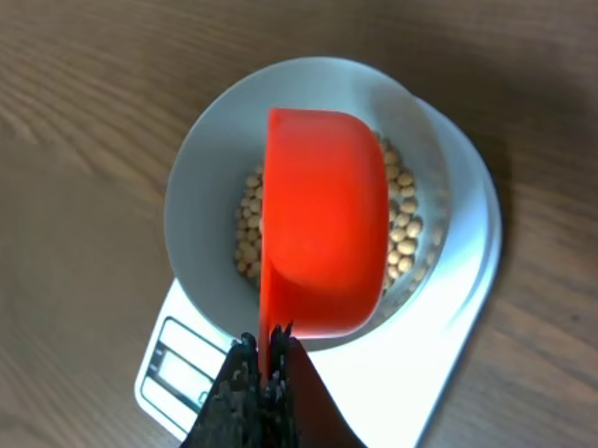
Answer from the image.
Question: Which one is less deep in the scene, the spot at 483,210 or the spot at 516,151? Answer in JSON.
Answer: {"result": "spot at 483,210"}

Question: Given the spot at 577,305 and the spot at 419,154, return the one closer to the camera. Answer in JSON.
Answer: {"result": "spot at 419,154"}

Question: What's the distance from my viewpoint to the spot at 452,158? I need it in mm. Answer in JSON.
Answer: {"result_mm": 205}

